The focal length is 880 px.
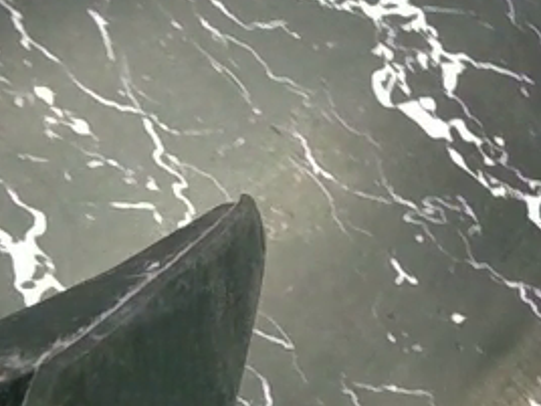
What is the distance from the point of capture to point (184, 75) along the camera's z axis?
1.441ft

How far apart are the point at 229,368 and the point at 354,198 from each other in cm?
29.3

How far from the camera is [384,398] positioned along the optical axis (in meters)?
0.404

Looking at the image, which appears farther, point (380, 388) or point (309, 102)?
point (309, 102)

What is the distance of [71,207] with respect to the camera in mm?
413

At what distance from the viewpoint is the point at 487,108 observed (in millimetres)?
456

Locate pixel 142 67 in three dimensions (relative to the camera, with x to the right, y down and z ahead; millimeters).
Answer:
(-59, -65, 438)

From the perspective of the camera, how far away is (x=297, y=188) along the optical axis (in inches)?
16.89

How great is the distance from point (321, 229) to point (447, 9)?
0.146 meters

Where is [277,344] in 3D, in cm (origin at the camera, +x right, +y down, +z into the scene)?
(0.5, 6.2, 40.6)

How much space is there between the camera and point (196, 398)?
127mm

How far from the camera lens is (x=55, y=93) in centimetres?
42.8

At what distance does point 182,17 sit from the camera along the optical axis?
0.448m

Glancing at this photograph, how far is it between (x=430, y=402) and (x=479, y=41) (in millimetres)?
195

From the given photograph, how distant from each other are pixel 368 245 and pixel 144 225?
102mm

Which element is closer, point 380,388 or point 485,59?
point 380,388

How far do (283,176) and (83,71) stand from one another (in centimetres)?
10.4

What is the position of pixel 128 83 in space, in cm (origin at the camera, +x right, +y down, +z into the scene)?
(-6.4, -5.7, 43.4)

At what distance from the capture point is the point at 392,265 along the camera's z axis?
0.424 meters

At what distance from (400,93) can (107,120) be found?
0.143m
